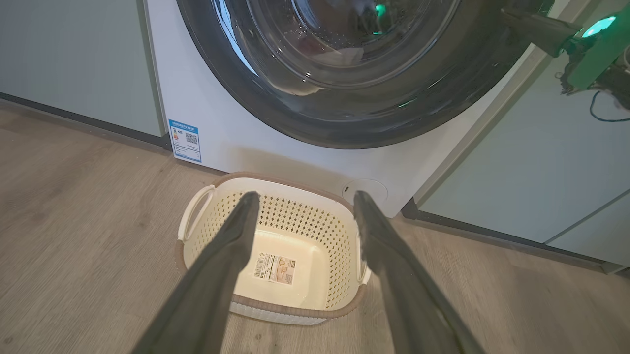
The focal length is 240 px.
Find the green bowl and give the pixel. Not in the image
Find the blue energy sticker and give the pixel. (185, 140)
